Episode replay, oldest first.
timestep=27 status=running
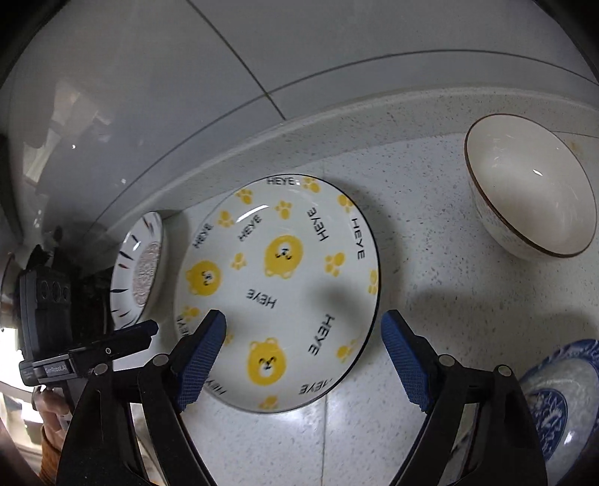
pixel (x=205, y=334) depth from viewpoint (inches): 3.7
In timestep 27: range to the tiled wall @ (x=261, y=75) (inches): 6.7
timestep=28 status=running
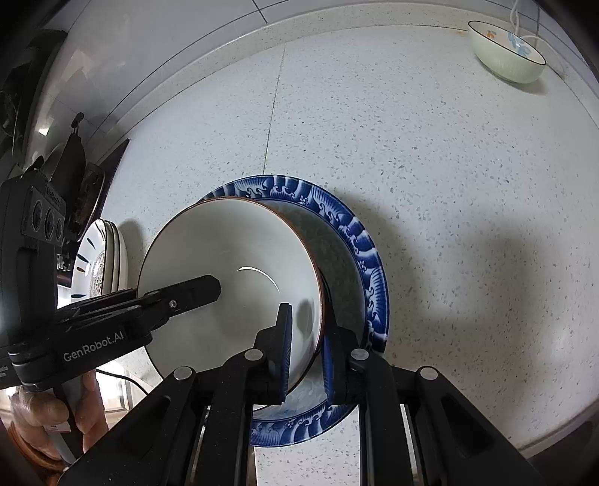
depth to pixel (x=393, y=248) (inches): 6.0
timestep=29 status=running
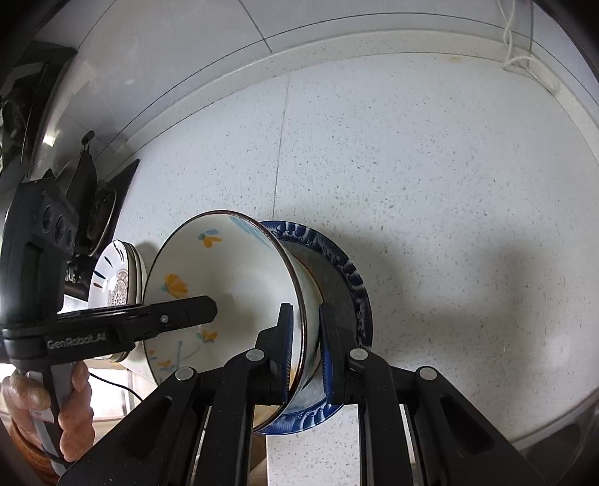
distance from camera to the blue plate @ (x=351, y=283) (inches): 5.6
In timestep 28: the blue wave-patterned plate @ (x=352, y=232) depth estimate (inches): 4.4
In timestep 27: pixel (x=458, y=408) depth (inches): 1.8
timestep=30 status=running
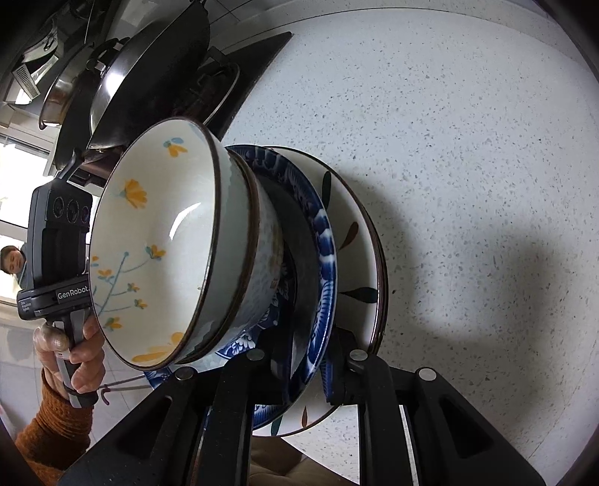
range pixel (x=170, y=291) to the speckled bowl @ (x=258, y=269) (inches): 3.3
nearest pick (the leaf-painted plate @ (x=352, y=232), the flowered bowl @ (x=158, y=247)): leaf-painted plate
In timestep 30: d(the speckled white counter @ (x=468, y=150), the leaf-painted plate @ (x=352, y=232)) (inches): 4.7
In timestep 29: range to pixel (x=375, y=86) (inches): 11.2
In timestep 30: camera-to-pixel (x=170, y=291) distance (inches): 5.4
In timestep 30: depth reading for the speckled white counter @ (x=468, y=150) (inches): 5.0
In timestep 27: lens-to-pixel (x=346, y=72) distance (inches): 6.4
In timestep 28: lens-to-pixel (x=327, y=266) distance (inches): 5.6
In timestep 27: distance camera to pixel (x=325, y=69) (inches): 6.4
